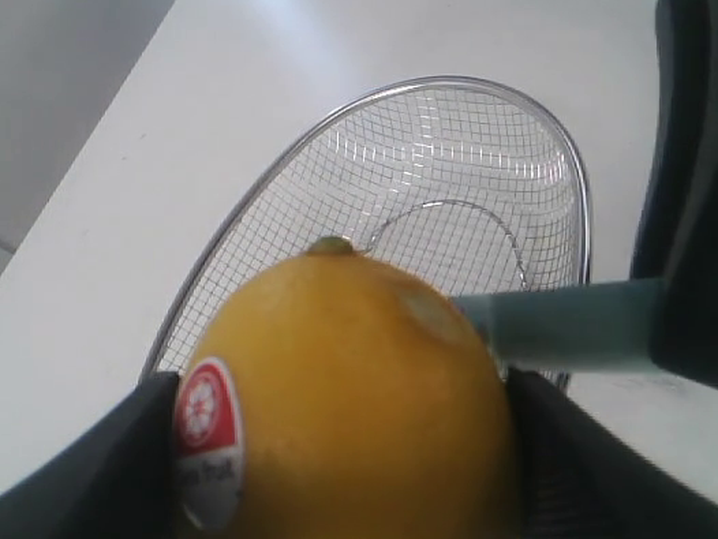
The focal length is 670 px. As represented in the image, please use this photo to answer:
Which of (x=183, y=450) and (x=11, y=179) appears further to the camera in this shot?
(x=11, y=179)

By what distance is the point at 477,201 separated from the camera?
388 mm

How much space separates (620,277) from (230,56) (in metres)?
0.400

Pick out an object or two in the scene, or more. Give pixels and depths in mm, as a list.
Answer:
- lemon (346,420): 89 mm

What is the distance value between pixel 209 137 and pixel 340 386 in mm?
485

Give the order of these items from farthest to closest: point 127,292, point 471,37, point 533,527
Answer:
point 127,292
point 471,37
point 533,527

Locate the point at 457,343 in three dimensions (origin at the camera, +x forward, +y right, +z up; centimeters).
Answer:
(10.1, 1.5, -1.1)

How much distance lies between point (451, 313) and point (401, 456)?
2.6 centimetres

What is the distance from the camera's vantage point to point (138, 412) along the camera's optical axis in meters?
0.099

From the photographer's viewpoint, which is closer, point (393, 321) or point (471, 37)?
point (393, 321)

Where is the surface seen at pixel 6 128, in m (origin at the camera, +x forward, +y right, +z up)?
(0.947, -0.506, 0.202)

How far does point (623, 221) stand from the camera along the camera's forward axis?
35.1 centimetres

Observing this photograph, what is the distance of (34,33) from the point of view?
937mm

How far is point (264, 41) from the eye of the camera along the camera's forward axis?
576 millimetres

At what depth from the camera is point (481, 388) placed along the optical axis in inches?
3.91

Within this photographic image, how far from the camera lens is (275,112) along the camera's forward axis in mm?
520

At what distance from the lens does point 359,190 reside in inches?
16.18

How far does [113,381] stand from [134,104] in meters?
0.284
